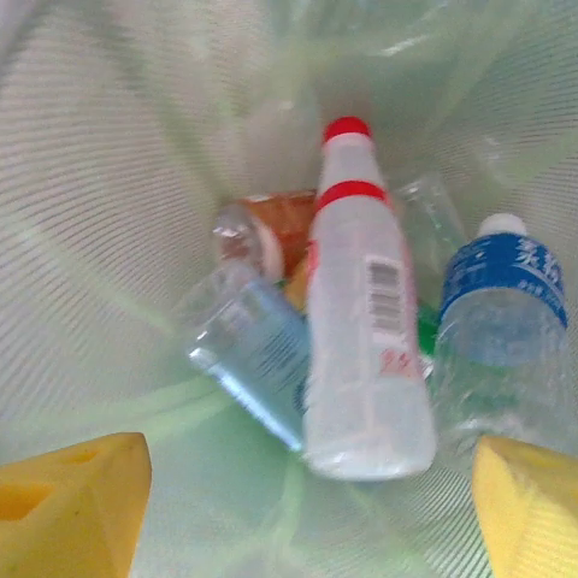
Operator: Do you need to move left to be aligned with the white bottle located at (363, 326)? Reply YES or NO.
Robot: NO
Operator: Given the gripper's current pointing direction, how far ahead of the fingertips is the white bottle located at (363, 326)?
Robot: That'd be 10.3 centimetres.
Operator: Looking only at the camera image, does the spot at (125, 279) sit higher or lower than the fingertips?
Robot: The spot at (125, 279) is higher in the camera image.
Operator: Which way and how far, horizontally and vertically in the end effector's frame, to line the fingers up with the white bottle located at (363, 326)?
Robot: Shift 2.2 centimetres right and 3.2 centimetres down.
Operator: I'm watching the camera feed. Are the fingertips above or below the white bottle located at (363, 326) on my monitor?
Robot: The fingertips appear below the white bottle located at (363, 326) in the 2D image.
